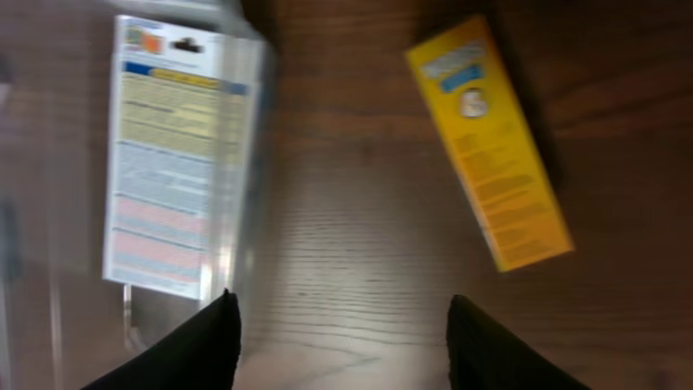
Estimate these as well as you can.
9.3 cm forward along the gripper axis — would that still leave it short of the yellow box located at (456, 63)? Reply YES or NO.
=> YES
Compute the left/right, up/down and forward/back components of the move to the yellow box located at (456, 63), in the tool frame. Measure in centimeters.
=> Right: 5.9 cm, then up: 5.7 cm, then forward: 12.7 cm
